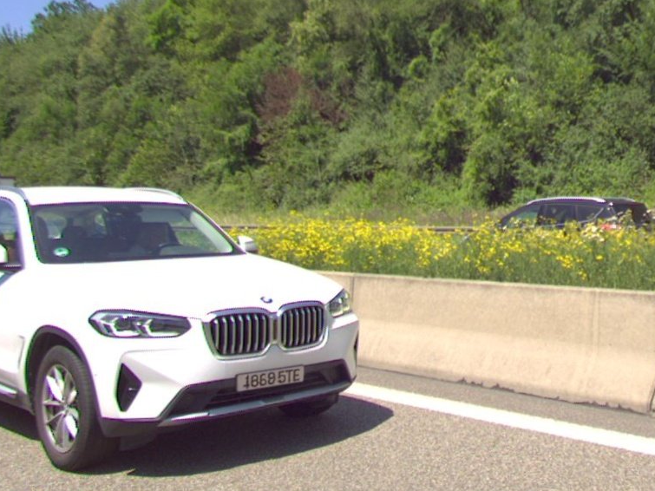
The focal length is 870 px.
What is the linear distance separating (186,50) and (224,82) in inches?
424

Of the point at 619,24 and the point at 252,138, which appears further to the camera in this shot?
the point at 252,138

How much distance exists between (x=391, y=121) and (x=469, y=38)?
8314mm

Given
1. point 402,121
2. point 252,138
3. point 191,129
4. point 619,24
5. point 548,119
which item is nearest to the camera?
point 548,119

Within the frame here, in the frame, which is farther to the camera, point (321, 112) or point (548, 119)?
point (321, 112)

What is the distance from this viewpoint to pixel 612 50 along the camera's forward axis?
131ft

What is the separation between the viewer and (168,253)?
25.6 feet

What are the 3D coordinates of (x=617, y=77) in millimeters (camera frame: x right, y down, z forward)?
(13936, -7890, 39997)

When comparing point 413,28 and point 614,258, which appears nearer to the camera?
point 614,258

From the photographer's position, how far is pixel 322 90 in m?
62.1

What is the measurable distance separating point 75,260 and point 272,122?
181ft

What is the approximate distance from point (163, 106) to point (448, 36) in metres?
28.9

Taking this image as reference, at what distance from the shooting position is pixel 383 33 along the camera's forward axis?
68.0 m

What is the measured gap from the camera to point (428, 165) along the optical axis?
1929 inches

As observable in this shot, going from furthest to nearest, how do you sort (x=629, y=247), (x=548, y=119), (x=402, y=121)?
(x=402, y=121) → (x=548, y=119) → (x=629, y=247)

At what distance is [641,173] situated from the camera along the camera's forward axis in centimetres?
3679

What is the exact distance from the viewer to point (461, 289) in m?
7.44

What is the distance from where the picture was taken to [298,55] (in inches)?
2679

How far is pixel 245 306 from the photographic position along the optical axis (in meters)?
6.89

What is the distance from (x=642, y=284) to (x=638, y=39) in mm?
36709

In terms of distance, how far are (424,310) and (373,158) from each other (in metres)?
46.2

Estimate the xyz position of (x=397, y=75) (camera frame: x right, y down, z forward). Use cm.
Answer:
(514, -1206, 6299)

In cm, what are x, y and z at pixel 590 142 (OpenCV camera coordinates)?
(1256, -478, 4003)
